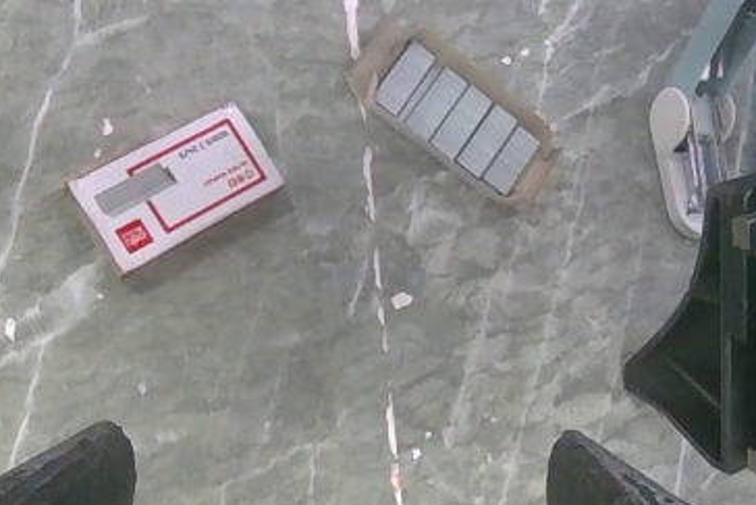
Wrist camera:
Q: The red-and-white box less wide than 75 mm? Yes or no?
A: Yes.
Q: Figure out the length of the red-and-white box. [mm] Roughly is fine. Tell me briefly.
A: 68 mm, roughly.
